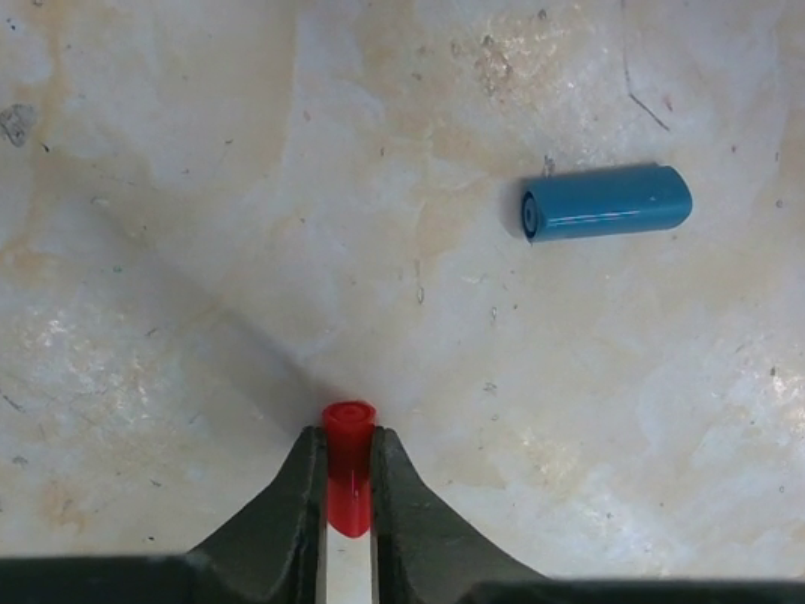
<question>How far away from the fingertips is the red cap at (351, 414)?</question>
<answer>9 millimetres.</answer>
